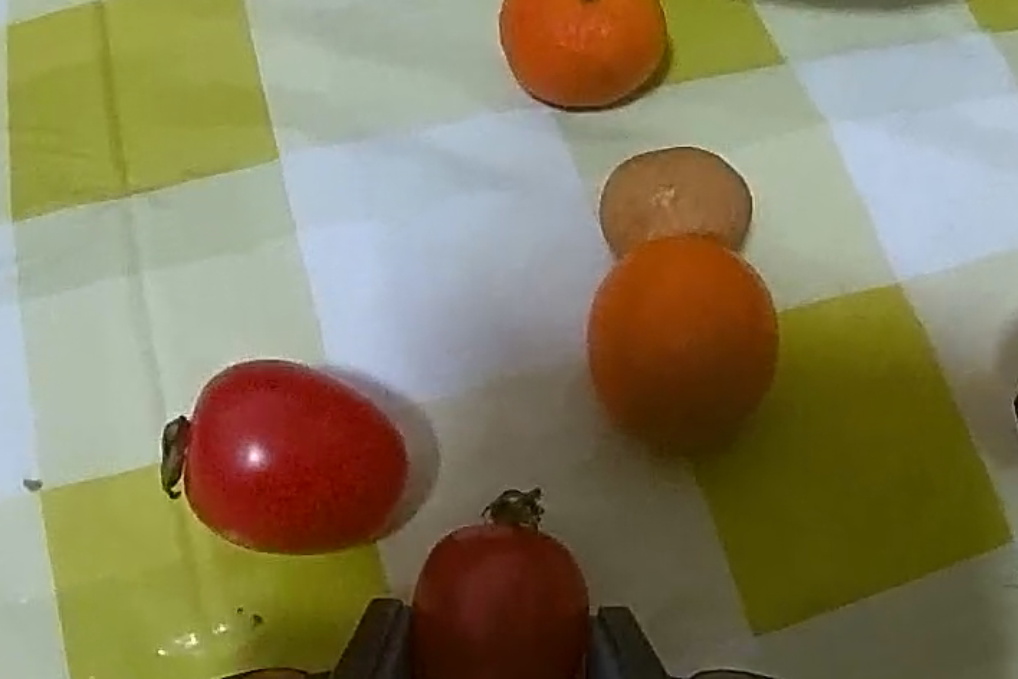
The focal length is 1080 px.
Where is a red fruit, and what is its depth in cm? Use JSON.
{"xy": [496, 597], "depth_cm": 14.5}
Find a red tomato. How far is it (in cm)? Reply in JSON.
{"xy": [281, 455], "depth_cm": 15.7}
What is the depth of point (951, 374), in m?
0.199
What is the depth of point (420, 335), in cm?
19.6
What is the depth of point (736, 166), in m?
0.216
